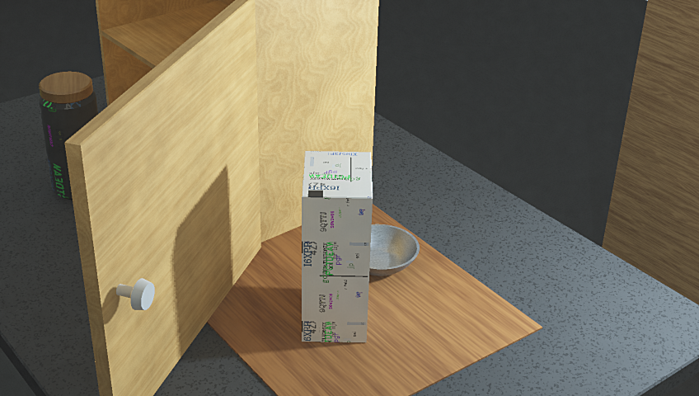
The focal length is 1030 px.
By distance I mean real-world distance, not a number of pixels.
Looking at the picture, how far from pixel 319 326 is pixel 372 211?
0.264 metres

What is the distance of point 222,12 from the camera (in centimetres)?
101.8

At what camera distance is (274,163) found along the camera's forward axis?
1.193 meters

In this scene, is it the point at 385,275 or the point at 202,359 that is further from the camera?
the point at 385,275

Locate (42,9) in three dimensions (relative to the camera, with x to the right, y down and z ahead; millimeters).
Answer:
(-1223, -750, 4117)

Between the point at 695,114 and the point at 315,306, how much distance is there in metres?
1.458

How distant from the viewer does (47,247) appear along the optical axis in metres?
1.219

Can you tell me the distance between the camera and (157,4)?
4.600 ft

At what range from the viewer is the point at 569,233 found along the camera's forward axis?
1271mm

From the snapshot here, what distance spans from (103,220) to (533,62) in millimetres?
3126

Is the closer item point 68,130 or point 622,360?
point 622,360

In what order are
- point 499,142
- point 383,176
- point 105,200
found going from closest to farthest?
point 105,200
point 383,176
point 499,142

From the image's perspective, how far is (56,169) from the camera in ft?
4.199

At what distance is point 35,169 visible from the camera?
1371mm

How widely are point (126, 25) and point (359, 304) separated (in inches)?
22.15

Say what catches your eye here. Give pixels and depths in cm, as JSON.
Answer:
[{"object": "bowl", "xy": [391, 249], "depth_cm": 121.9}]

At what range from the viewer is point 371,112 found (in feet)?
4.146

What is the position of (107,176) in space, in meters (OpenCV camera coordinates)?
(-0.196, -0.017, 0.837)
